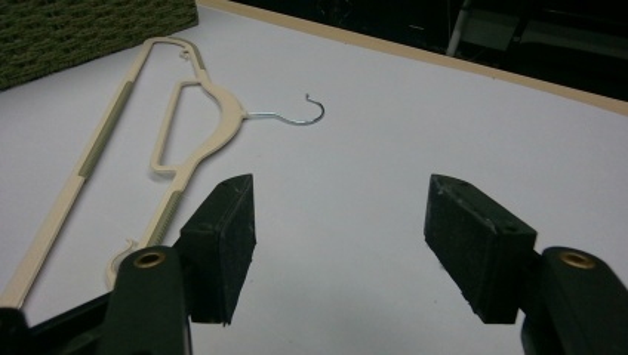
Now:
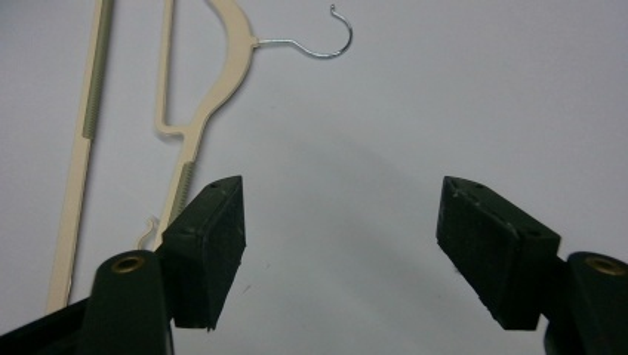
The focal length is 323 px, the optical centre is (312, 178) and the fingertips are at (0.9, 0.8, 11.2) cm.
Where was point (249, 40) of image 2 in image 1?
[239, 112]
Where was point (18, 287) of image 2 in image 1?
out of view
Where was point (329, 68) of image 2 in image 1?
[306, 130]
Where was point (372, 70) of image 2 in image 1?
[342, 131]
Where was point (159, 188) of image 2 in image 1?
[143, 214]
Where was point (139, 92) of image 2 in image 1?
[140, 145]
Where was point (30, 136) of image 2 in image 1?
[26, 177]
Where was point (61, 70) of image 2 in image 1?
[72, 132]
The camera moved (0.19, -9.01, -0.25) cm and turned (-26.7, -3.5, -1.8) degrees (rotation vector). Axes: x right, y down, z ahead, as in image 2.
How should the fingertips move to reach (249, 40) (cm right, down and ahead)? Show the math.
Match in image 1: (239, 112)
Lens distortion: small
With the camera's turn undone = (239, 112) rotated by (26.7, 3.5, 1.8) degrees = (250, -77)
Parallax in y = -77 - 40 = -117 px
Pixels from centre = -77 - 178 = -255 px
Depth = (focal length × move down - pixels from centre × move ahead) / parallax = (323 × (-9.01) - (-255) × (-0.25)) / (-117) = (-2910.23 - 63.75) / (-117) = -2973.98 / (-117) = 25.4 cm
Right of the camera = (x - centre x) × depth / focal length = (249 - 312) × 25.4 / 323 = -5.0 cm
Down from the camera = (y - centre y) × depth / focal length = (40 - 178) × 25.4 / 323 = -10.9 cm
From the fingertips = (right, down, depth) - fingertips = (-5.0, -10.9, 25.4) - (0.9, 0.8, 11.2) = (-5.9, -11.7, 14.2) cm
Between the fingers? no
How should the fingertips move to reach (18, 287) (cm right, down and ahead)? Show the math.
Match in image 1: out of view, so can't triangulate
Depth ≈ 20.0 cm
Right of the camera ≈ -18.4 cm
Down from the camera ≈ 6.9 cm
From the fingertips = (right, down, depth) - fingertips = (-18.4, 6.9, 20.0) - (0.9, 0.8, 11.2) = (-19.3, 6.1, 8.8) cm
Between the fingers? no
